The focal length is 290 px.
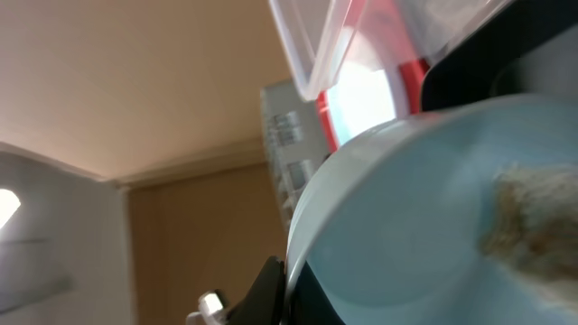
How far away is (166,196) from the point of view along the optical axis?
127.1cm

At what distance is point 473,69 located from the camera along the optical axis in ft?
0.54

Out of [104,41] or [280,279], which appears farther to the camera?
[104,41]

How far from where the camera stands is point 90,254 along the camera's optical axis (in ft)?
4.02

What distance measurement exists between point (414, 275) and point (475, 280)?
0.03 m

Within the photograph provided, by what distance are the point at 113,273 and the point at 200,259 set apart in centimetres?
40.7

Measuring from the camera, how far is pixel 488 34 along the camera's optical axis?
135 millimetres

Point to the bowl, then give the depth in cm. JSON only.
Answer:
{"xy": [424, 216], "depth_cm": 12.9}

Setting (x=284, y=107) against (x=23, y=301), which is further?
(x=23, y=301)

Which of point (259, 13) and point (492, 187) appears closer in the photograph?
point (492, 187)

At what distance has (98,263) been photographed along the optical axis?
123.6cm

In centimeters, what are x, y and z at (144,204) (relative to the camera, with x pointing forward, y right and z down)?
(128.0, -62.4, 18.8)

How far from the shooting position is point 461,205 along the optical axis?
0.435 ft

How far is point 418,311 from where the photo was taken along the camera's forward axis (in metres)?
0.14

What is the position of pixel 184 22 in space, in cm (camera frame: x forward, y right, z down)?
(52.9, -18.5, -25.4)

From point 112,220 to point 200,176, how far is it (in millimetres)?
452

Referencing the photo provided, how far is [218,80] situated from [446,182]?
65.7cm

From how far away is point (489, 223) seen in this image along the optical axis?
13.9 cm
